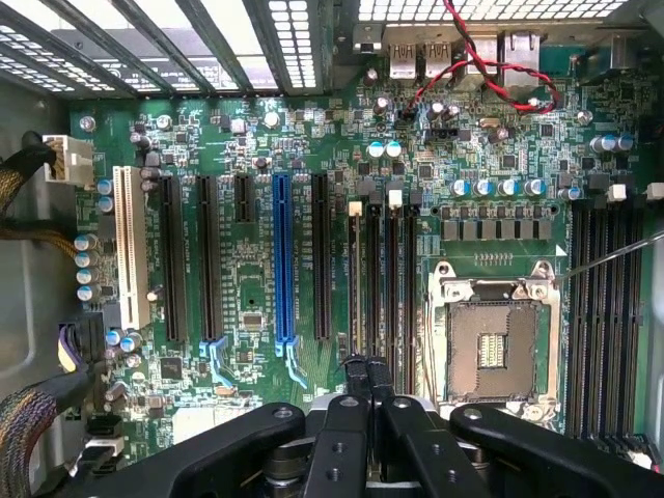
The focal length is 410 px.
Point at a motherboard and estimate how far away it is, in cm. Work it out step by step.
Location: (271, 239)
Edges: (79, 269), (637, 237)
Span in pixels = √((637 − 79)² + (269 − 237)²) = 559 px
True span ≈ 30.5 cm
Distance = focal length × true span / span in pixels = 410 × 30.5 / 559 = 22.4 cm
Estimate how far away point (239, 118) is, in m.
0.219
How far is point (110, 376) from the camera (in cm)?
23.0
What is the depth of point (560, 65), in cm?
21.2
